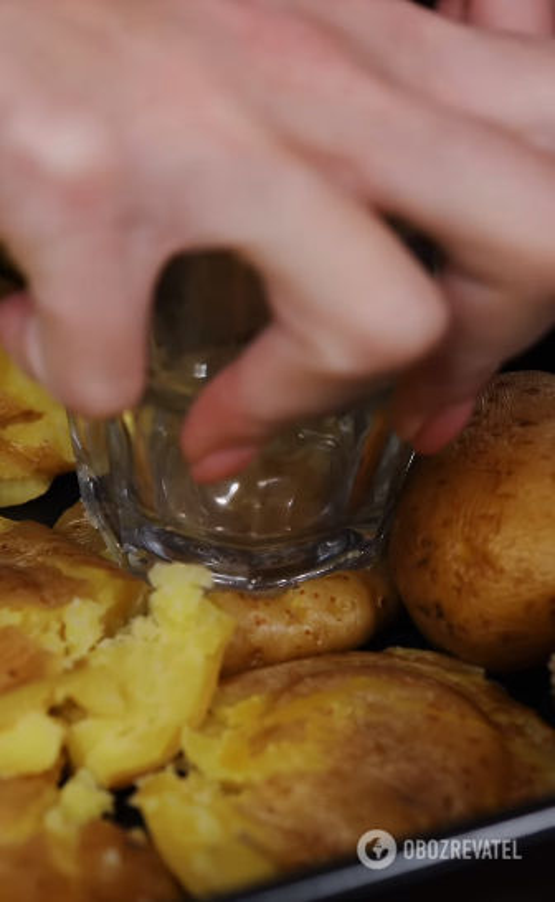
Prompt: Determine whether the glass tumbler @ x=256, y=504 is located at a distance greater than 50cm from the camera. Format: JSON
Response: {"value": false}

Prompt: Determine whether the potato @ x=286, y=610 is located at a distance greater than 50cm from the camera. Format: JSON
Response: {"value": false}

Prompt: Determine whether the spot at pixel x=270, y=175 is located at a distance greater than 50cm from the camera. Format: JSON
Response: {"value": false}

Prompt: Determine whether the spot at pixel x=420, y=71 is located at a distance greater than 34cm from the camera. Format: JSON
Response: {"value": false}

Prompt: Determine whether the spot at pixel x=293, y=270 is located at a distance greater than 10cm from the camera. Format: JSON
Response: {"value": true}

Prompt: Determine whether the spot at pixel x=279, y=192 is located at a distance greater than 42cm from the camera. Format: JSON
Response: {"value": false}

